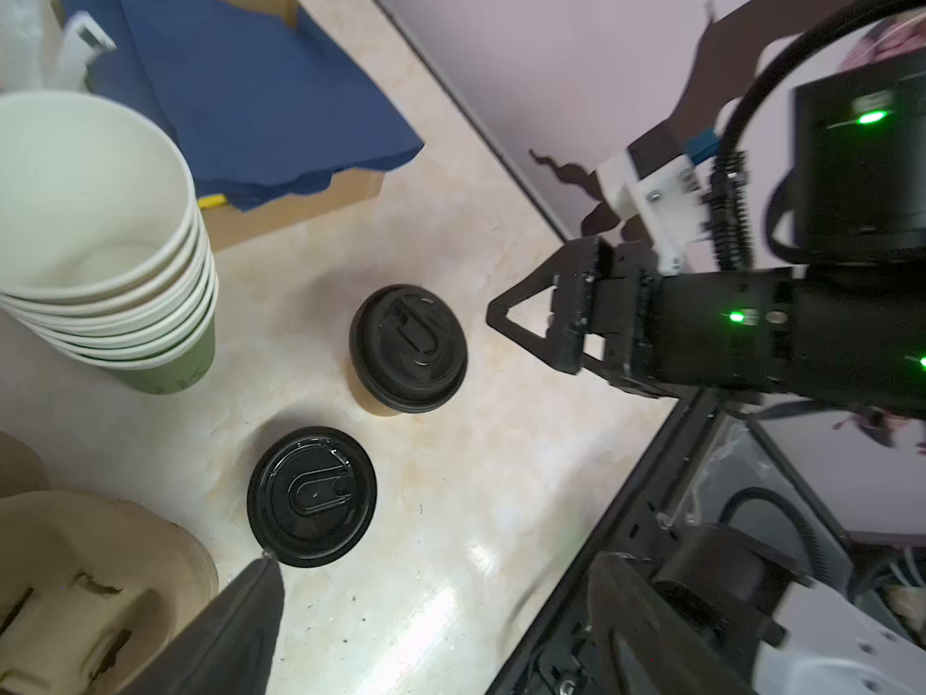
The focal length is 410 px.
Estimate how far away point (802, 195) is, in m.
0.162
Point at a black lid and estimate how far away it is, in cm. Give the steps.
Pixel: (313, 482)
Opposite edges: (264, 456), (360, 537)
Size in the image = √((360 - 264)² + (537 - 456)²) = 126 px
Physical size ≈ 8.9 cm
Distance from the camera = focal length · physical size / size in the image = 410 · 8.9 / 126 = 29.0 cm
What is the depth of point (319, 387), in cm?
35.8
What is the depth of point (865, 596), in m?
0.501
